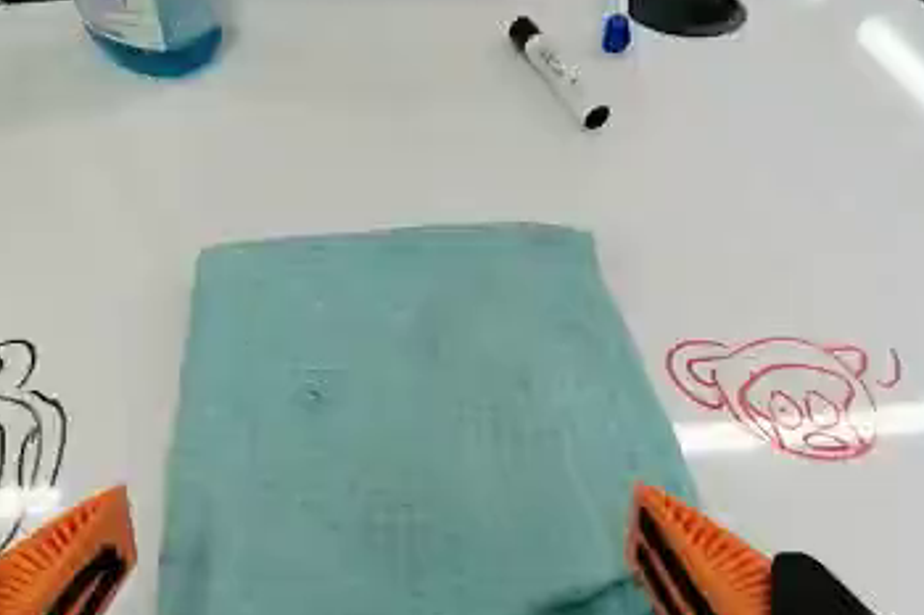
the red face drawing tip-to-tip length (inches) = 3.2
farther item, the green towel vs the black-capped marker = black-capped marker
depth of the red face drawing (inches) = 11.0
